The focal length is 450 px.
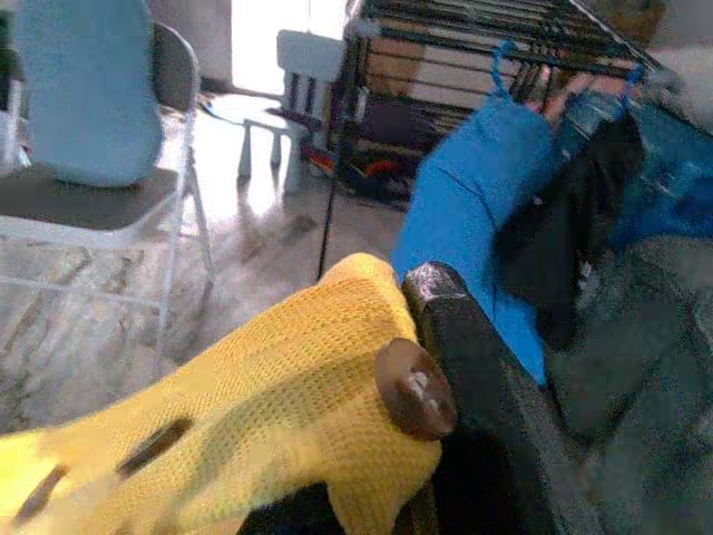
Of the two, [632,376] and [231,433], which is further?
[632,376]

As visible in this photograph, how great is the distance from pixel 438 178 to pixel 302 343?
70.7 cm

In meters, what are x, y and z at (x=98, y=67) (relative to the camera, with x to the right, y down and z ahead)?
(-0.547, -0.415, 0.959)

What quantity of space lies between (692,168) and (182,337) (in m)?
1.245

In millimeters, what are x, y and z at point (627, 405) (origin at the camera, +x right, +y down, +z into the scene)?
(547, 286, 906)

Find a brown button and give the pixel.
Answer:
(414, 388)

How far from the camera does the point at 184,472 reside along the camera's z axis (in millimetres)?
70

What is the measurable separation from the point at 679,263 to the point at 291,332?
3.245 feet

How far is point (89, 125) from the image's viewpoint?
0.970 metres

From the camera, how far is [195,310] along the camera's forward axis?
4.262 feet

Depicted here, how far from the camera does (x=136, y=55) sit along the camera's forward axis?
0.965 metres

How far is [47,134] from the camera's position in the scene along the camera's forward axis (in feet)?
3.173

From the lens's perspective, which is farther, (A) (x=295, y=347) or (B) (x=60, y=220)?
(B) (x=60, y=220)

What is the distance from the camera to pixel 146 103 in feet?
3.227

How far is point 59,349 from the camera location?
43.83 inches

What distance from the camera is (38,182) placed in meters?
0.983

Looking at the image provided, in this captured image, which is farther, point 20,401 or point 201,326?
point 201,326
